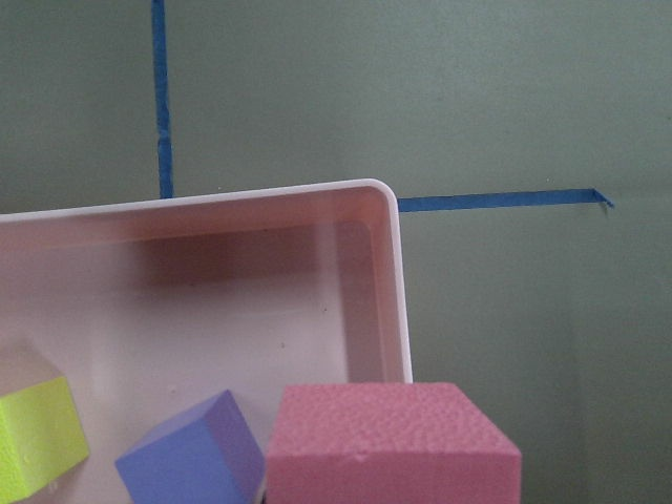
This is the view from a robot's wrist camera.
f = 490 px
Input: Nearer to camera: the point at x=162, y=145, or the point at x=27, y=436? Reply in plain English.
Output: Of the point at x=162, y=145 and the point at x=27, y=436, the camera is closer to the point at x=27, y=436.
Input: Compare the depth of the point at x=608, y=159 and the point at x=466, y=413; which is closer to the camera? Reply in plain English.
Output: Of the point at x=608, y=159 and the point at x=466, y=413, the camera is closer to the point at x=466, y=413.
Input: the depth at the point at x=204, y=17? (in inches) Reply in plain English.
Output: The point at x=204, y=17 lies at roughly 14.3 in from the camera.
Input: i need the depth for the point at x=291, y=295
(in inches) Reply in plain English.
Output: From where the picture was taken, the point at x=291, y=295 is about 13.8 in away.
